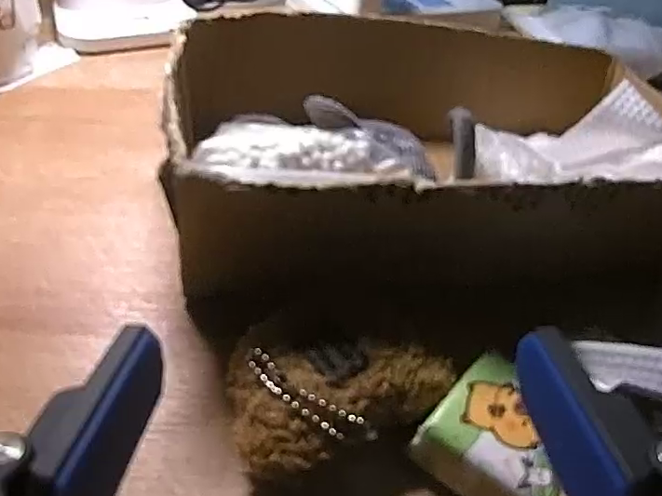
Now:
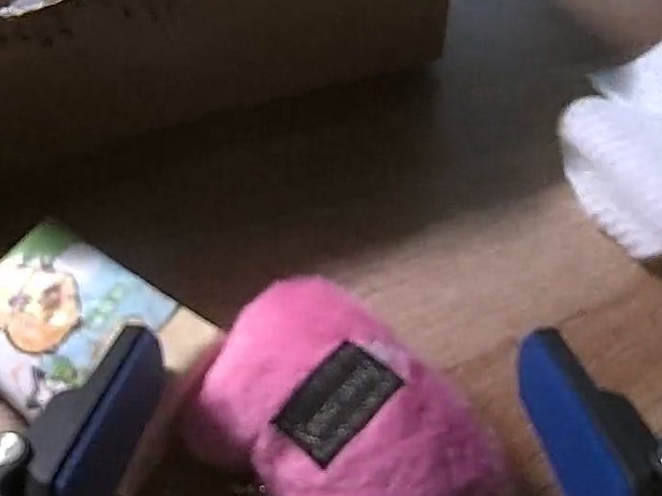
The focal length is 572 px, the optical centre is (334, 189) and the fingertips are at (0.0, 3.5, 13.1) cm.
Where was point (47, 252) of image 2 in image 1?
[506, 373]
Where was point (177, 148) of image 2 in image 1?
[521, 297]
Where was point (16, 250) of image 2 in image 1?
[477, 367]
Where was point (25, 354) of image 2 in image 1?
[513, 448]
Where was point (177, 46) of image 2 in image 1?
[574, 232]
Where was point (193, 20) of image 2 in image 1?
[594, 220]
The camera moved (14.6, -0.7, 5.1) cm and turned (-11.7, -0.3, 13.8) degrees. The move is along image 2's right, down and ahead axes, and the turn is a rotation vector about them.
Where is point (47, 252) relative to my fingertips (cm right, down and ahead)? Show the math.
Same point in image 1: (506, 373)
Lens distortion: too large to triangulate
Depth ≈ 13.9 cm
Right of the camera ≈ -7.7 cm
Down from the camera ≈ 1.7 cm
From the fingertips = (right, down, depth) - fingertips = (-7.7, 1.7, 13.9) - (0.0, 3.5, 13.1) = (-7.7, -1.8, 0.8) cm
Between the fingers? no
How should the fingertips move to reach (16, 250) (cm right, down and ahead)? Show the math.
Same point in image 1: (477, 367)
Lens distortion: too large to triangulate
Depth ≈ 13.9 cm
Right of the camera ≈ -8.7 cm
Down from the camera ≈ 1.7 cm
From the fingertips = (right, down, depth) - fingertips = (-8.7, 1.7, 13.9) - (0.0, 3.5, 13.1) = (-8.7, -1.8, 0.8) cm
Between the fingers? no
